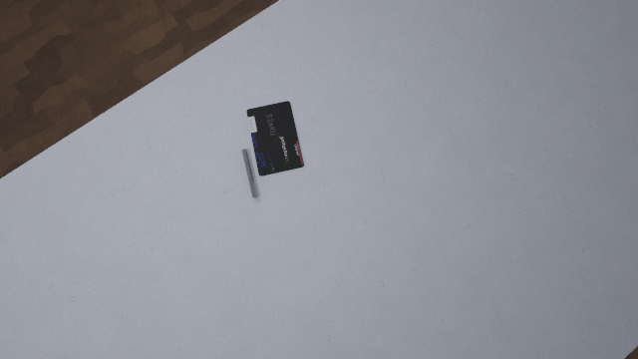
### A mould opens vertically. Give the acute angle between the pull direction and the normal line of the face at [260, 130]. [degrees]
0

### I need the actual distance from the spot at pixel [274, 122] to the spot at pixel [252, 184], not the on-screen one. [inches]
3

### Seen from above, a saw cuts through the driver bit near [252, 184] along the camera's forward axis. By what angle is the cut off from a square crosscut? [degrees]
75

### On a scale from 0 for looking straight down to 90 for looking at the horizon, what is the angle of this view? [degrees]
13

